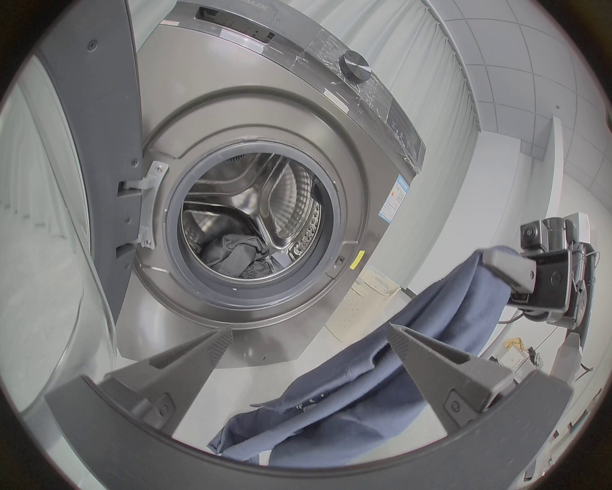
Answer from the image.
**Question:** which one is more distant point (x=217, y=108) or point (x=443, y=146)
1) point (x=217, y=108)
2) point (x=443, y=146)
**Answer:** 2)

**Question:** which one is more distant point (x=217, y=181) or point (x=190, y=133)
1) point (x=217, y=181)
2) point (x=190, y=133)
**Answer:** 1)

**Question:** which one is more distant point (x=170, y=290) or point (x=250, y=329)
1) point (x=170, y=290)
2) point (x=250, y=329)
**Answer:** 2)

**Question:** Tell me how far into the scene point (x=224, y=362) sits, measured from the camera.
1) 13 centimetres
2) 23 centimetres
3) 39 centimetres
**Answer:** 3)

